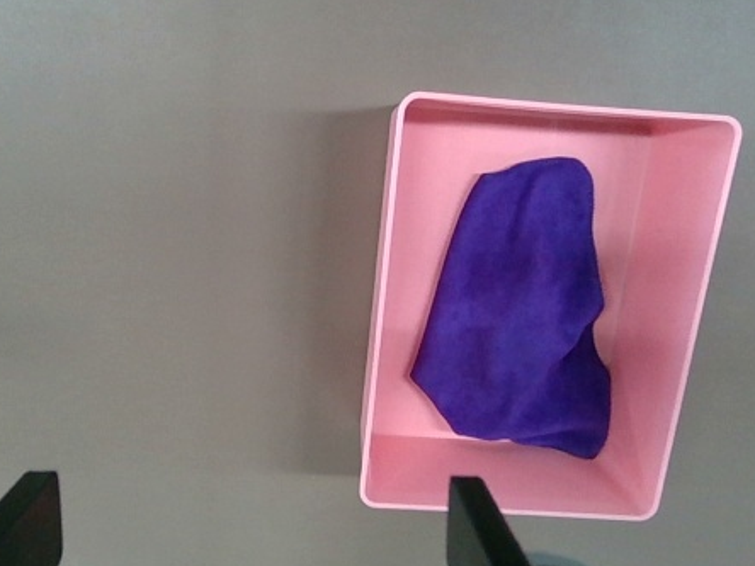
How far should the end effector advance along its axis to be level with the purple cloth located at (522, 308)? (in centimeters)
Approx. 39.6 cm.

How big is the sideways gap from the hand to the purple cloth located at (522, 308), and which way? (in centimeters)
Close to 20.1 cm to the right.

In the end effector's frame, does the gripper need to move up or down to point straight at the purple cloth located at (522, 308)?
The gripper should go down.

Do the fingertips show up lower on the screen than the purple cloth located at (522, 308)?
Yes.

